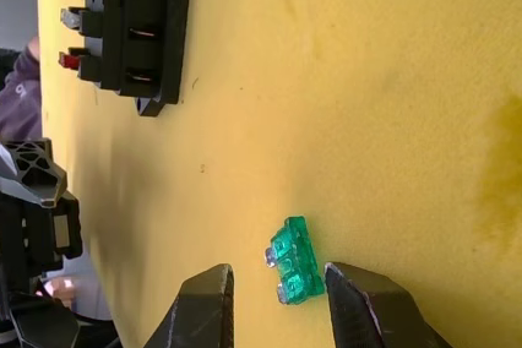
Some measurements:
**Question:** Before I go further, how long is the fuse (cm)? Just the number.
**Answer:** 1.8

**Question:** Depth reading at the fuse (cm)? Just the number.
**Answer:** 10.9

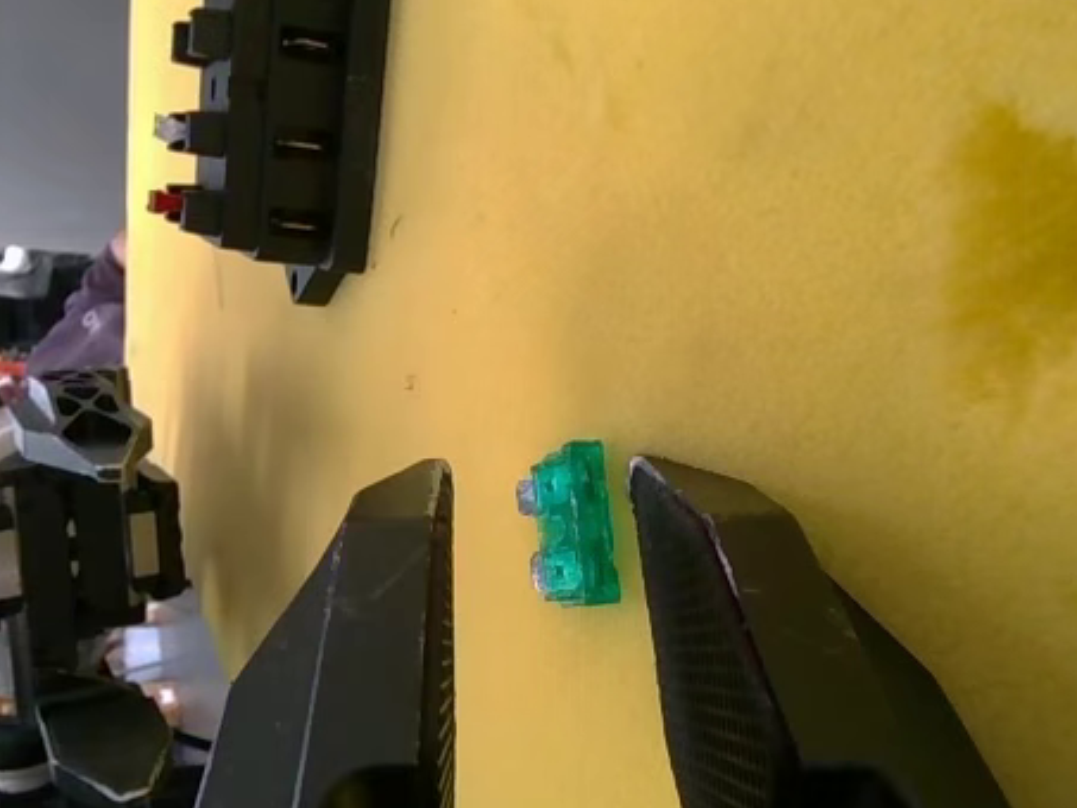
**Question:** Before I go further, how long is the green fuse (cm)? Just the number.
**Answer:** 1.8

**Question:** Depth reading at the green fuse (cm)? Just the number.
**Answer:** 10.8

